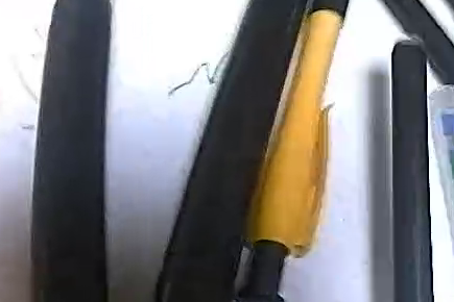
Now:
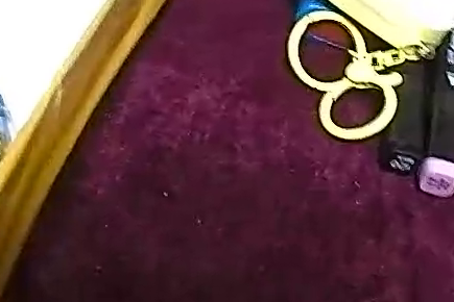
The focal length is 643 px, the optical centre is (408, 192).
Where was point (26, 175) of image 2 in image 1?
out of view
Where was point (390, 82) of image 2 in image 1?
out of view
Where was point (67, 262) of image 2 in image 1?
out of view
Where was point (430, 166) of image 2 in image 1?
out of view
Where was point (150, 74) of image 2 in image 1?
out of view
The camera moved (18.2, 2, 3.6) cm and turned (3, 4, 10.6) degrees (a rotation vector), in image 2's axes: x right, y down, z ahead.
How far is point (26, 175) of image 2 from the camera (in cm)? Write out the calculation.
Same point in image 1: out of view, so can't triangulate
Depth by eye ≈ 12.9 cm
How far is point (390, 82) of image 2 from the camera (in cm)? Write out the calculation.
Same point in image 1: out of view, so can't triangulate
Depth by eye ≈ 22.6 cm
